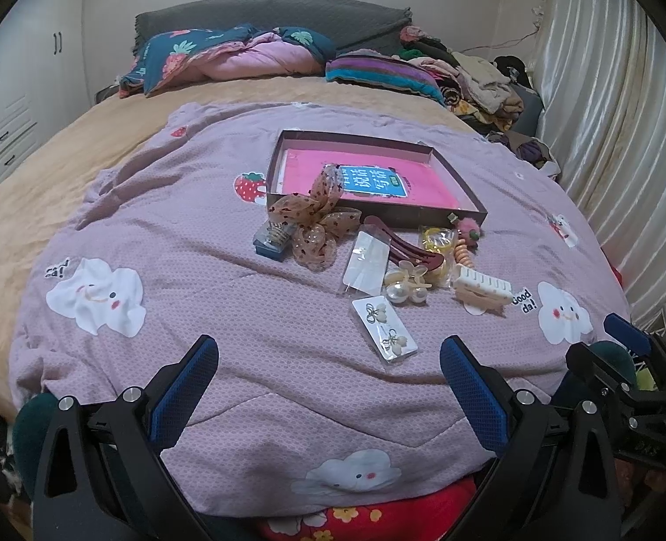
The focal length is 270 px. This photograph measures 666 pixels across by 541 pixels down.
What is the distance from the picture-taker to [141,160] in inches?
13.63

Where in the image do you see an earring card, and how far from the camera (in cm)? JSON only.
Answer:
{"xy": [385, 328], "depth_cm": 23.0}

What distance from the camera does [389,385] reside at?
20.5cm

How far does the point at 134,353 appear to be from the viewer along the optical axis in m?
0.182

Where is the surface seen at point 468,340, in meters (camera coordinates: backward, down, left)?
(-0.242, 0.070, -0.136)

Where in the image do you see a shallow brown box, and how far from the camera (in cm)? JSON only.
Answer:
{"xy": [468, 192], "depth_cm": 38.4}

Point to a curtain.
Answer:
[613,117]

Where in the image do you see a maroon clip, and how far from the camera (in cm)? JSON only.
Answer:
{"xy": [411, 249], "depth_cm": 29.8}

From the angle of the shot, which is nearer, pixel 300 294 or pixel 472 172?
pixel 300 294

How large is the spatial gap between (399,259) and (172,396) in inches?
10.36

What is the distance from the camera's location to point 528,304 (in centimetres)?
28.4

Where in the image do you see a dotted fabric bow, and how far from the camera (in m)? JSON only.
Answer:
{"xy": [316, 225], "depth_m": 0.283}

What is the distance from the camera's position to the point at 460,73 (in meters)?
1.333

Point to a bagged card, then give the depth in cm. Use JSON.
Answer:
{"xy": [367, 262], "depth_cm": 27.7}

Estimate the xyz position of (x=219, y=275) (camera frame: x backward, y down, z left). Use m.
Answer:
(-0.250, 0.006, 0.112)

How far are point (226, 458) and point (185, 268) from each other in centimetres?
18.7

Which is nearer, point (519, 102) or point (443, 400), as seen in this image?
point (443, 400)

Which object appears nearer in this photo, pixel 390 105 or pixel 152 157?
pixel 152 157

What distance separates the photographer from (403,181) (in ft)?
1.383

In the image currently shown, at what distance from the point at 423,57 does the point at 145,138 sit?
1717 millimetres

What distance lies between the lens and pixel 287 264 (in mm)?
272

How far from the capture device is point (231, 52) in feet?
2.907

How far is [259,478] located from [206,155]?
45.6cm
